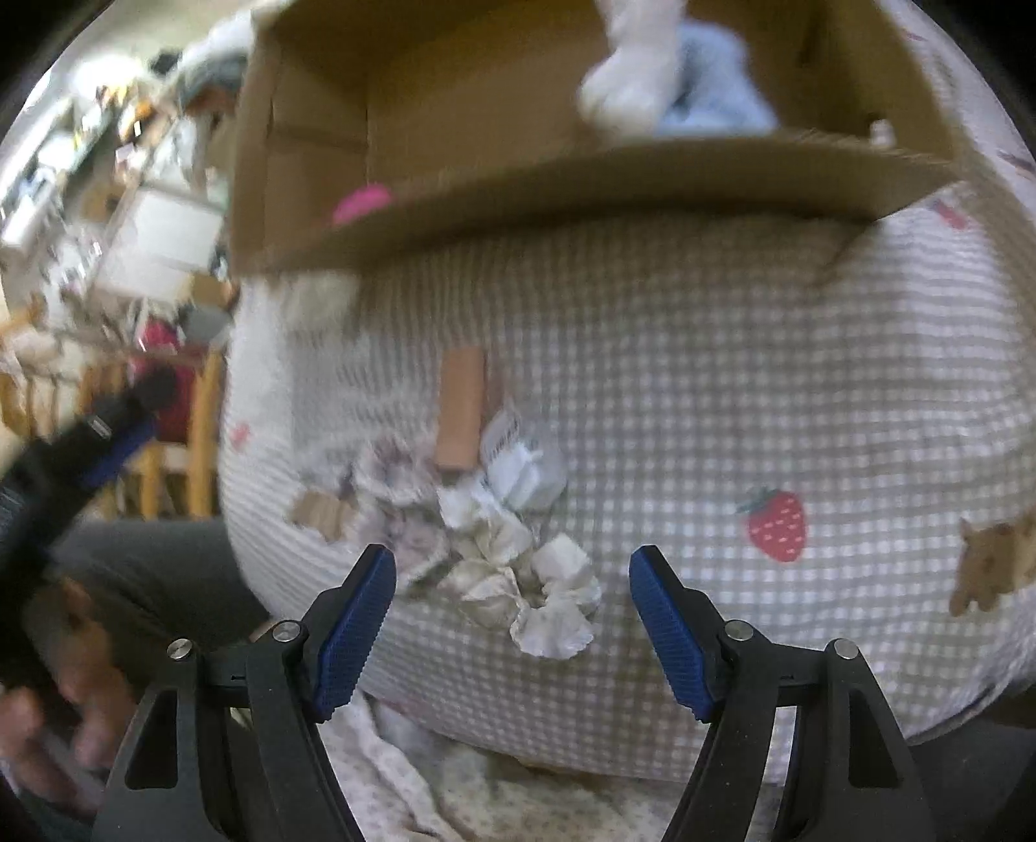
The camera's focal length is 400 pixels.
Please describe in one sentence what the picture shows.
The picture shows a gripper with two blue-padded jaws over a checked cloth on which a cardboard box and several small items, including crumpled pale material and an orange-brown rectangular piece, are placed, with a cluttered room in the background.

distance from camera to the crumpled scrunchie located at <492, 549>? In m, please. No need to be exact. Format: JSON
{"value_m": 0.12}

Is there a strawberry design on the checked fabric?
Yes, a strawberry design is visible on the checked fabric.

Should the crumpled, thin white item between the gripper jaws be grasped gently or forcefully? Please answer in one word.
Gently

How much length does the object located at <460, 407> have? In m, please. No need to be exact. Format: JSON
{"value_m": 0.05}

